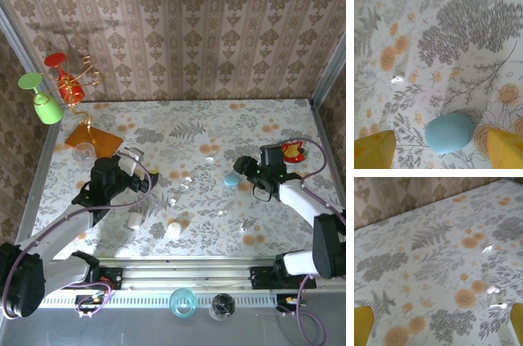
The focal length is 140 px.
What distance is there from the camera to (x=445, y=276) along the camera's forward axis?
31.9 cm

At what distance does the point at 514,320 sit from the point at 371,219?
51.7 centimetres

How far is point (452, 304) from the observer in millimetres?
274

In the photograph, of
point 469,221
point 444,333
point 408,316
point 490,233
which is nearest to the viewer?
point 444,333

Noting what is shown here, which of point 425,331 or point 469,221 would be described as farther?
point 469,221

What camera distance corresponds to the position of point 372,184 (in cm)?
41.9

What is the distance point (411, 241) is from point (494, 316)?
0.943ft

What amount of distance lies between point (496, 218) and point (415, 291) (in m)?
0.37

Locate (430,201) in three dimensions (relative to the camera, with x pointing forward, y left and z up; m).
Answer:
(0.570, 0.033, 0.249)

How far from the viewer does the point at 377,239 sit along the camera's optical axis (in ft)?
1.37

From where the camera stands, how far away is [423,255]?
0.37 m

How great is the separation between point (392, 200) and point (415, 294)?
1.183 feet

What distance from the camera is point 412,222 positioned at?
47.3 centimetres

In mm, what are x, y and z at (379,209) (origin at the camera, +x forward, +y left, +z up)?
(476, 206, 181)

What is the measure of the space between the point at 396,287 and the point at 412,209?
36.0 cm

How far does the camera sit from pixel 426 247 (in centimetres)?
38.5

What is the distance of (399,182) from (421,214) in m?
0.12

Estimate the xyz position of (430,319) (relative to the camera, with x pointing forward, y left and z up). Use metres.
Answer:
(0.256, 0.015, -0.109)

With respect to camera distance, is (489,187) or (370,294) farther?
(489,187)

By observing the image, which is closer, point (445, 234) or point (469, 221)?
point (445, 234)

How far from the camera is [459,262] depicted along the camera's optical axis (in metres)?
0.34

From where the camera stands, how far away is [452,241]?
1.305 feet

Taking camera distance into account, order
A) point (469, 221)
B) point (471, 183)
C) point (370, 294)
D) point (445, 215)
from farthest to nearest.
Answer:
point (471, 183)
point (445, 215)
point (469, 221)
point (370, 294)
